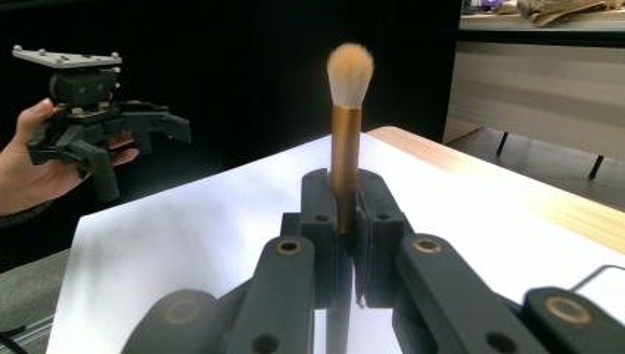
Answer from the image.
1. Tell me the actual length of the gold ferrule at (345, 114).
The overall length of the gold ferrule at (345, 114) works out to 35 mm.
